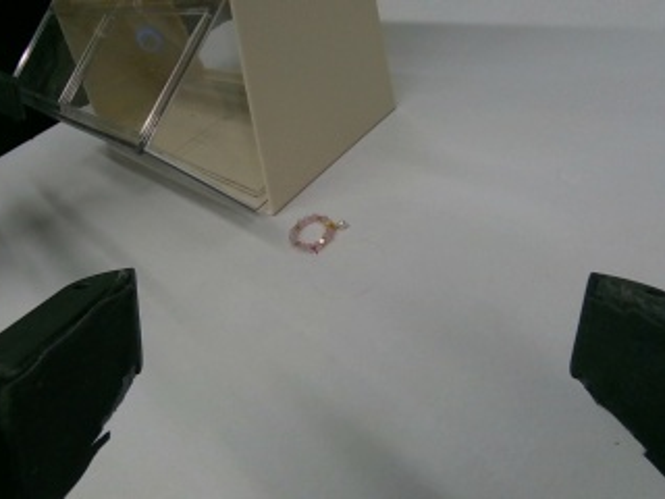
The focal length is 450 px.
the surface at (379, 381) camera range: 19 centimeters
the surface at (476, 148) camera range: 27 centimeters
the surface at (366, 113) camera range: 31 centimeters
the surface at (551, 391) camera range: 16 centimeters
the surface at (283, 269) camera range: 25 centimeters
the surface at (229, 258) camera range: 26 centimeters
